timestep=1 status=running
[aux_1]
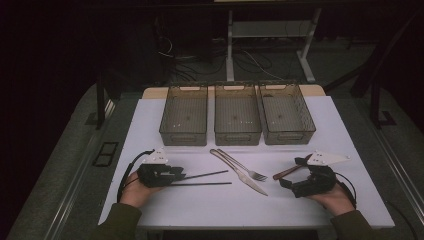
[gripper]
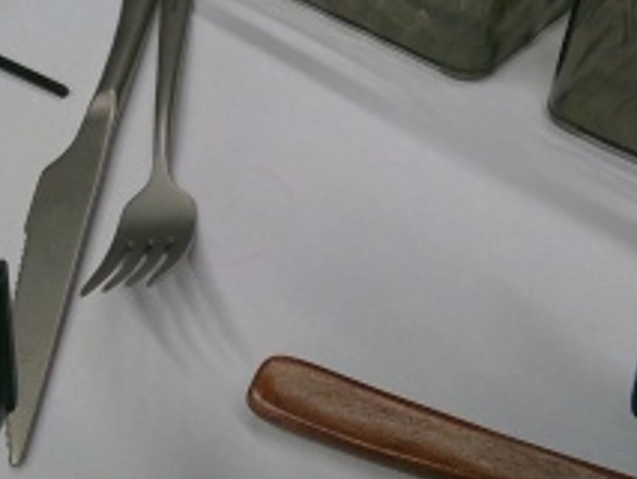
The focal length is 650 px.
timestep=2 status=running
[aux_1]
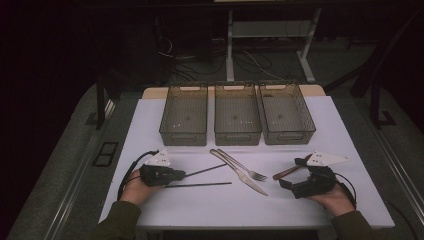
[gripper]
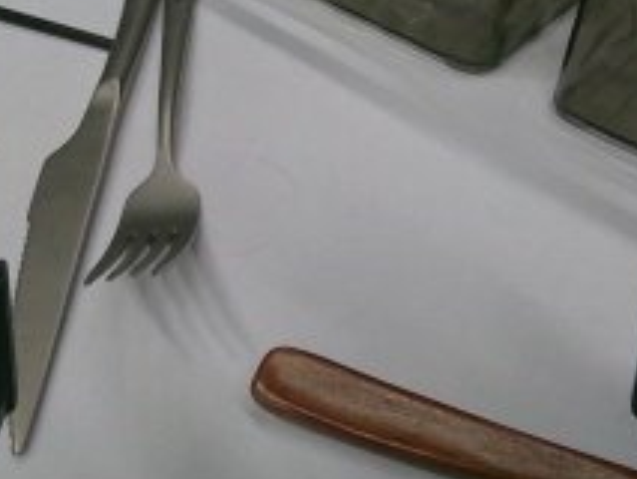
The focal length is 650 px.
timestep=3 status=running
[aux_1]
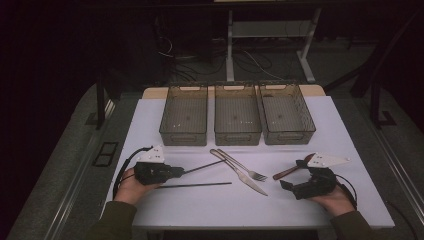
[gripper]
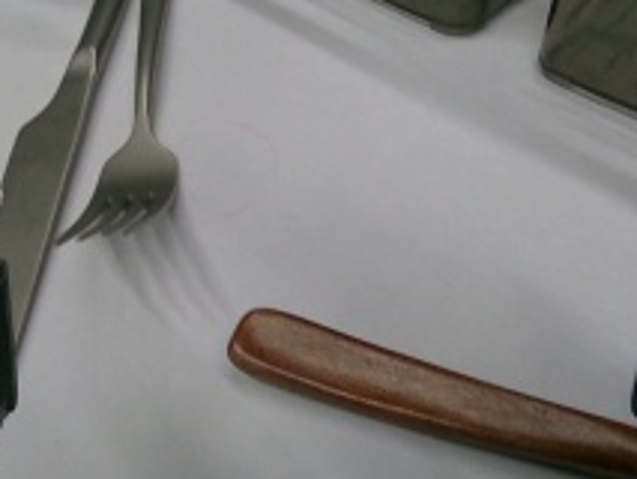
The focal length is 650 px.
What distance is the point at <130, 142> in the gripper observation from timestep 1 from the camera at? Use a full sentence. The distance between the camera and the point at <130, 142> in the gripper observation from timestep 1 comes out to 212 mm.
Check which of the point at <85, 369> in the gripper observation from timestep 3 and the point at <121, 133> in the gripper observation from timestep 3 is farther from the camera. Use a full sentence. Given the point at <85, 369> in the gripper observation from timestep 3 and the point at <121, 133> in the gripper observation from timestep 3, the farther one from the lens is the point at <121, 133> in the gripper observation from timestep 3.
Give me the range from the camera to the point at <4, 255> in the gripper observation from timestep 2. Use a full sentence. The camera is separated from the point at <4, 255> in the gripper observation from timestep 2 by 180 mm.
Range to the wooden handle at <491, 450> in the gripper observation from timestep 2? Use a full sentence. The distance from the camera to the wooden handle at <491, 450> in the gripper observation from timestep 2 is 137 mm.
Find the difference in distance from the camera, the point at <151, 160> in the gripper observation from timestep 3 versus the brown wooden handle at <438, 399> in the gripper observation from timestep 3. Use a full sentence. The depth of the point at <151, 160> in the gripper observation from timestep 3 minus the depth of the brown wooden handle at <438, 399> in the gripper observation from timestep 3 comes out to 51 mm.
